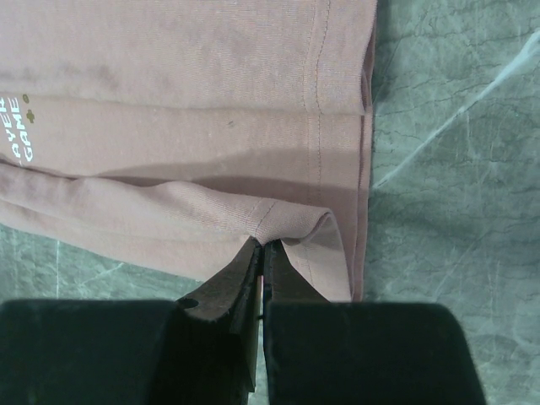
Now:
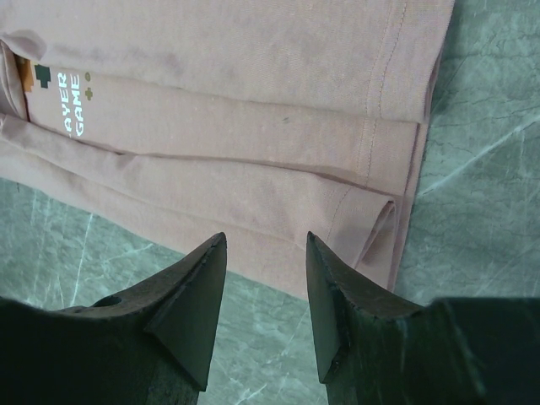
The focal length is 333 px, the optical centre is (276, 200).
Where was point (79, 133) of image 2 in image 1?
[29, 159]
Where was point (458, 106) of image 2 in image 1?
[400, 92]
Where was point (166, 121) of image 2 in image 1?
[113, 137]
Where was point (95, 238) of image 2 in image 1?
[67, 262]
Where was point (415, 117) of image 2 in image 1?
[355, 109]
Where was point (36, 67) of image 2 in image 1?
out of view
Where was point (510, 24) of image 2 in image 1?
[439, 0]
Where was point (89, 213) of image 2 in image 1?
[55, 239]
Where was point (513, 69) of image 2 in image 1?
[448, 48]
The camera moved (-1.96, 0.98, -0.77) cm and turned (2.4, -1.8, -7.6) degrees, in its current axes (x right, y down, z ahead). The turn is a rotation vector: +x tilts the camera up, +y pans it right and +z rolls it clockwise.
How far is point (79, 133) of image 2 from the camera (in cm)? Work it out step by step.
Same point in image 1: (29, 159)
Lens distortion: small
Corrected for the turn = (29, 159) rotated by (-2.4, 1.8, 7.6) degrees = (53, 143)
Shift in x = 53 - 79 = -26 px
Pixels from centre = 53 - 276 = -223 px
Depth = (focal length * move right - pixels from centre * move ahead) / shift = (333 * (-1.96) - (-223) * (-0.77)) / (-26) = (-652.68 - 171.71) / (-26) = -824.39 / (-26) = 31.7 cm
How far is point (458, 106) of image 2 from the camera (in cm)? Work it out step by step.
Same point in image 1: (400, 92)
Lens distortion: small
Corrected for the turn = (400, 92) rotated by (-2.4, 1.8, 7.6) degrees = (423, 124)
Shift in x = 423 - 458 = -35 px
Pixels from centre = 423 - 276 = 147 px
Depth = (focal length * move right - pixels from centre * move ahead) / shift = (333 * (-1.96) - 147 * (-0.77)) / (-35) = (-652.68 - (-113.19)) / (-35) = -539.49 / (-35) = 15.4 cm
